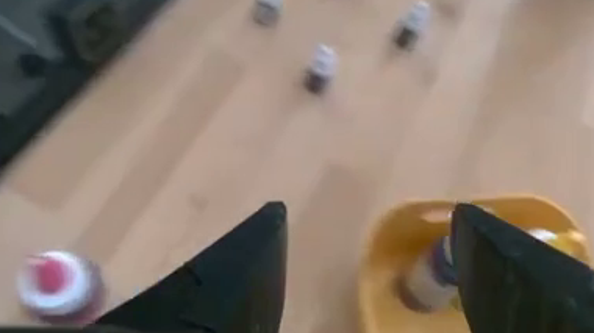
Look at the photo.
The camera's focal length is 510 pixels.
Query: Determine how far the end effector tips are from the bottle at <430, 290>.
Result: 22.7 cm
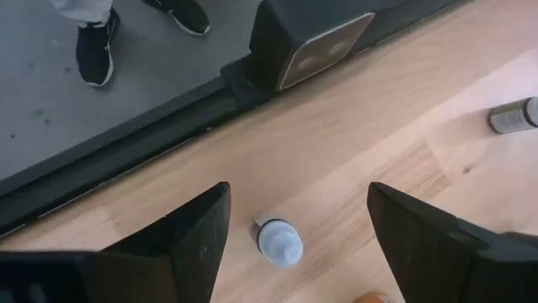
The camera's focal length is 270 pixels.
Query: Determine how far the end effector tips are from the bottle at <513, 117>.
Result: 15.8 cm
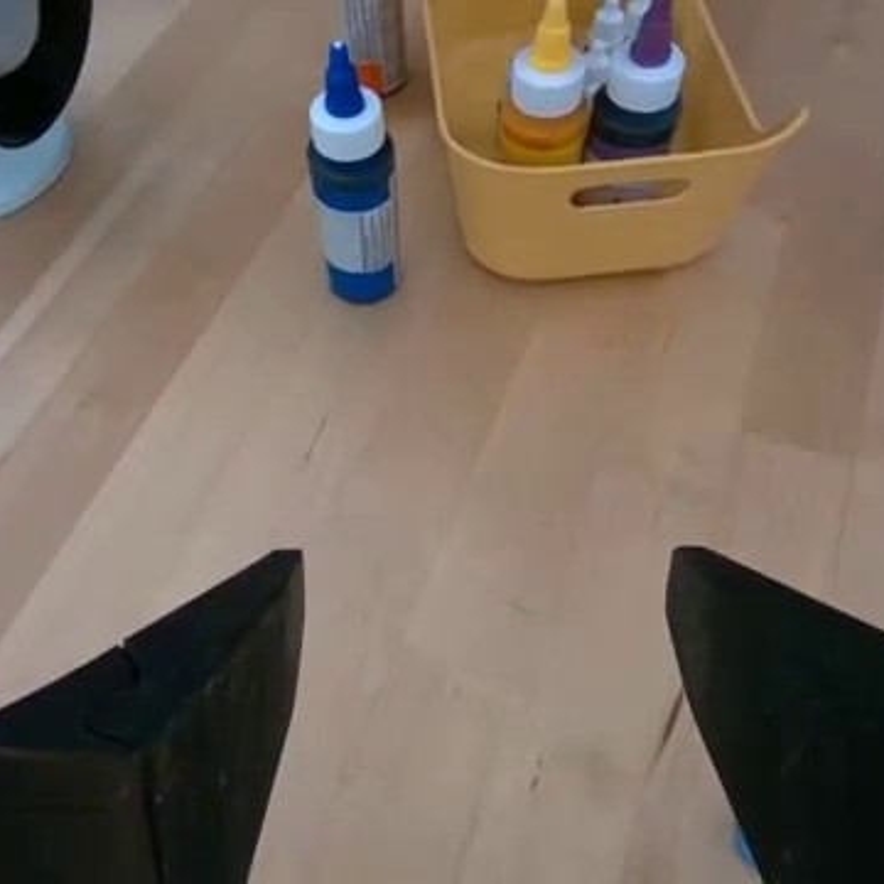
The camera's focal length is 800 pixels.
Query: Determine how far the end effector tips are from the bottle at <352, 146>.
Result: 23.0 cm
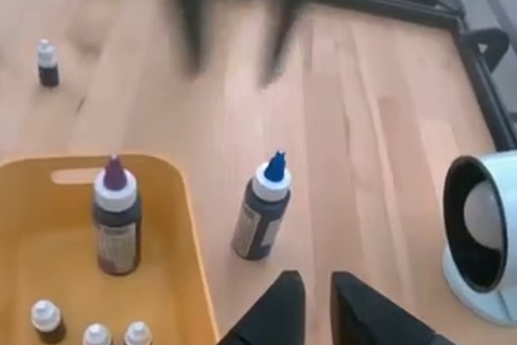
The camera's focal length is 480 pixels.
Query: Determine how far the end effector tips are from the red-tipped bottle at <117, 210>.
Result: 23.8 cm
